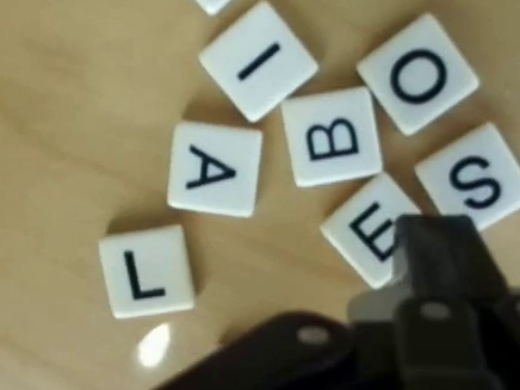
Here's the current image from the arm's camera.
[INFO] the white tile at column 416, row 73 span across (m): 0.019
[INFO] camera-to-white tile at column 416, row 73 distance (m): 0.179
